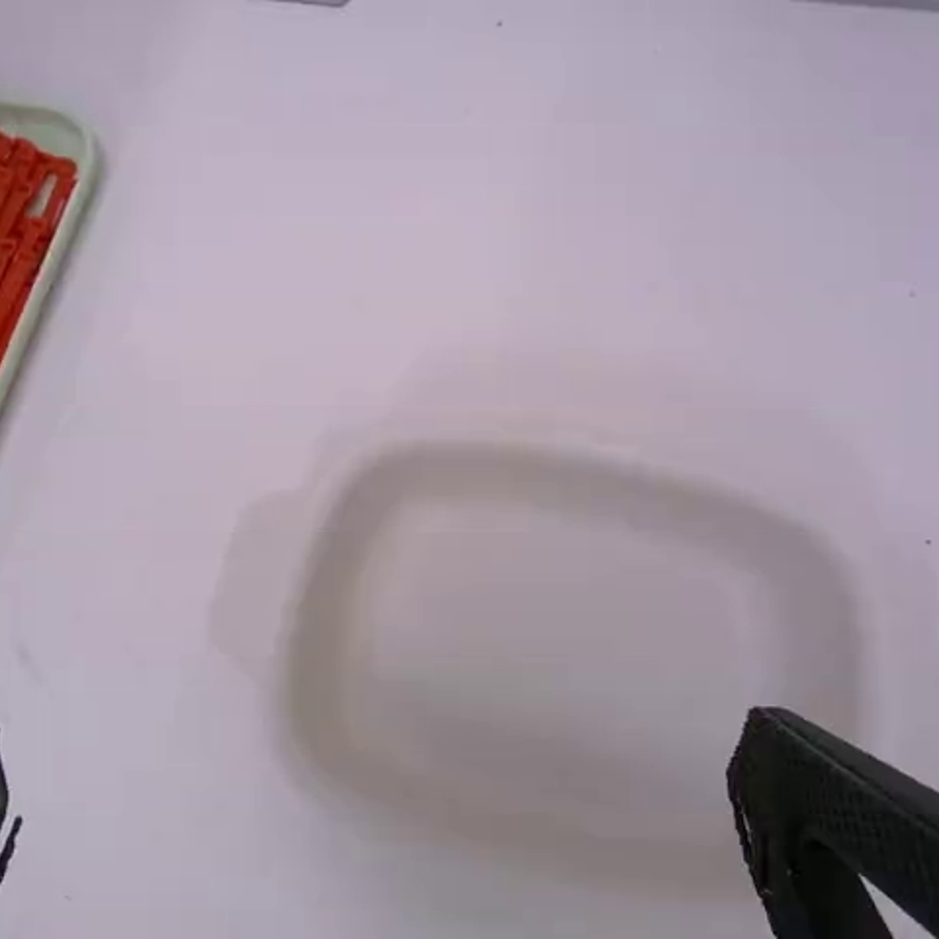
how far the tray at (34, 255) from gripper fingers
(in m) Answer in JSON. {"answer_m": 0.326}
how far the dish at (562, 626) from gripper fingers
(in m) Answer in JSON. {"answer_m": 0.207}
